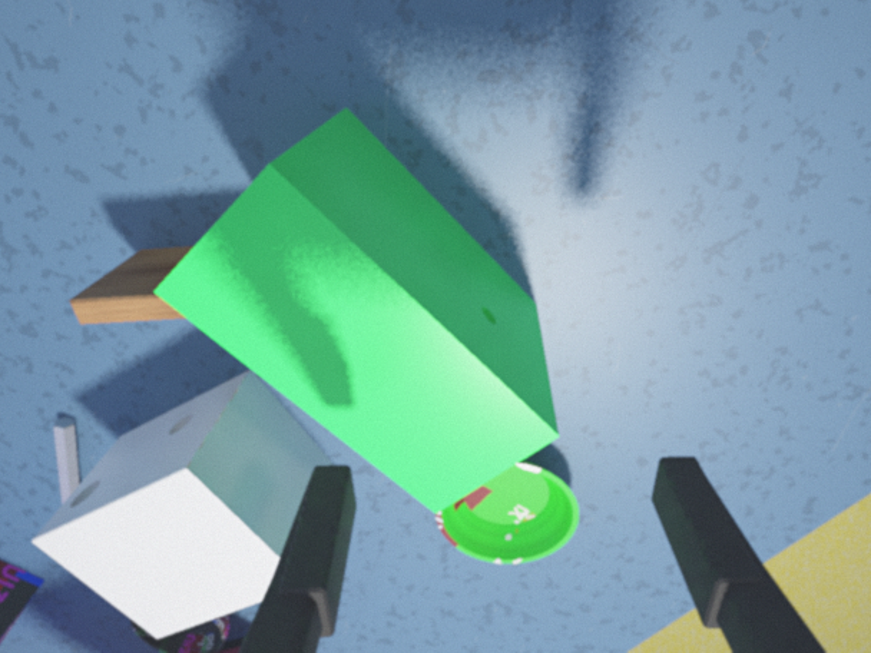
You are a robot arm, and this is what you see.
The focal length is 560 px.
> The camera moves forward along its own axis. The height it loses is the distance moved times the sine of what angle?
59 degrees
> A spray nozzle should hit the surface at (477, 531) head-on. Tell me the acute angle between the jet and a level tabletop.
37 degrees
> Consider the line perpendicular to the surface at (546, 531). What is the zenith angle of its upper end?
54 degrees
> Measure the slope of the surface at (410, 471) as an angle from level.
0 degrees
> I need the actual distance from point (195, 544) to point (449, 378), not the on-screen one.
12.9cm
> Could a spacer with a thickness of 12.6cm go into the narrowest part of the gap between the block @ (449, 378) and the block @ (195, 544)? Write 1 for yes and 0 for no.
0
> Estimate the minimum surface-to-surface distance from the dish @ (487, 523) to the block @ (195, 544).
4.5cm
